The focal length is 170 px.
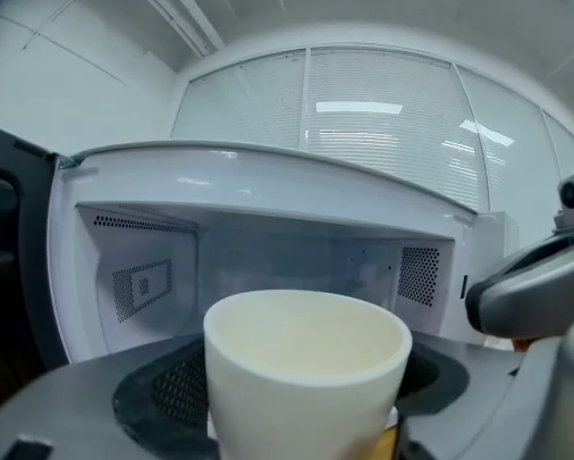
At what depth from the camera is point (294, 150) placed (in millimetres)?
86

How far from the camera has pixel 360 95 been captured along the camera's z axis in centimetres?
86.3

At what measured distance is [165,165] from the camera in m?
0.079

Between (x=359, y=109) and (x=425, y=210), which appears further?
(x=359, y=109)

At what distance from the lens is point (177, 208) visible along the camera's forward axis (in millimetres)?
87

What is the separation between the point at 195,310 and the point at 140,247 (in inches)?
7.76

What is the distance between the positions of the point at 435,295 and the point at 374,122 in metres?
1.046

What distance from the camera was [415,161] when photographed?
758 mm

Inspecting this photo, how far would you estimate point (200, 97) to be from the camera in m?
1.241

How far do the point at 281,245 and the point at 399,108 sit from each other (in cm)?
111.5

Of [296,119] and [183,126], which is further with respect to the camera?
[183,126]

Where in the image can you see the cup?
(305, 391)

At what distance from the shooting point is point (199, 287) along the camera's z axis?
0.324 meters

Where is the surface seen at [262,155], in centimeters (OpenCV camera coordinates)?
(-1.3, -3.9, 8.5)

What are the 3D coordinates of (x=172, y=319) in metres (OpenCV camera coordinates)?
(-0.192, 0.144, 0.235)

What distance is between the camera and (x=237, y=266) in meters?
0.348

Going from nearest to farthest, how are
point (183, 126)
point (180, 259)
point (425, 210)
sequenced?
point (425, 210)
point (180, 259)
point (183, 126)

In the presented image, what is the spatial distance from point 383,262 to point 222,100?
1.559m
